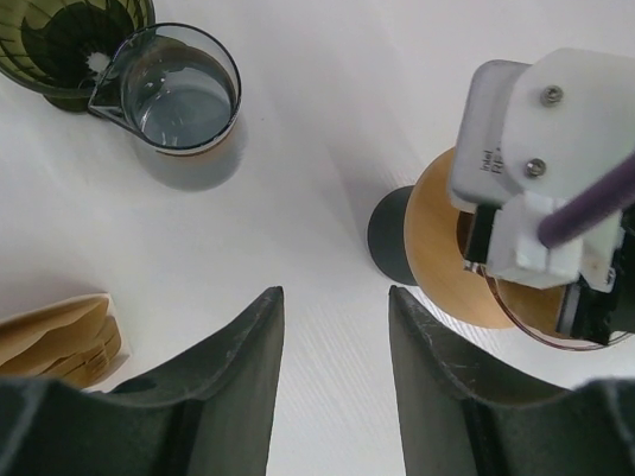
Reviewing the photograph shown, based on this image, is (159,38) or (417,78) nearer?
(159,38)

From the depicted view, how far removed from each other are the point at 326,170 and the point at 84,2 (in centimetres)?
21.7

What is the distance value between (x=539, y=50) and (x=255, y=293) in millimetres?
365

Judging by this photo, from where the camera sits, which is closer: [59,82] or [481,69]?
[481,69]

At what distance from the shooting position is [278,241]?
15.69 inches

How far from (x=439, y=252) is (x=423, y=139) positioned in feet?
0.592

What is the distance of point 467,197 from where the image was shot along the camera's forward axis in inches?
4.80

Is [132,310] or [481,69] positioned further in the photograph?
[132,310]

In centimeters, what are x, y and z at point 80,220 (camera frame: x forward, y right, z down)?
(37.0, -18.5, -1.4)

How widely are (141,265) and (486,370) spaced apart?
343 mm

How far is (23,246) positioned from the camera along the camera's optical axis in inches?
14.25

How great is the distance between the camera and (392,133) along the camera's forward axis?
420mm

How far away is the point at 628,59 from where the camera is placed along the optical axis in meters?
0.113

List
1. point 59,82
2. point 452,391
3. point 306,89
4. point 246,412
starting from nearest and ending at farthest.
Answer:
point 452,391
point 246,412
point 59,82
point 306,89

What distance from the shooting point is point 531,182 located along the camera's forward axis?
0.115 metres

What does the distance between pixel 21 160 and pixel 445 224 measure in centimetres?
31.9

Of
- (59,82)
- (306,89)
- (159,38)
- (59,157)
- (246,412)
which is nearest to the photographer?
(246,412)

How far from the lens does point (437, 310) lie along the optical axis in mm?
422

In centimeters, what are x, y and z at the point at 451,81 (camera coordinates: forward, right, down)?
(43.2, 12.7, -14.8)

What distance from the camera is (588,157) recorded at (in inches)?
4.42

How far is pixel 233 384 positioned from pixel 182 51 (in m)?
0.264

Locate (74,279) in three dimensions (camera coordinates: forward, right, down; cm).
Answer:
(36.8, -18.9, 3.2)

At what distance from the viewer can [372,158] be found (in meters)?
0.416
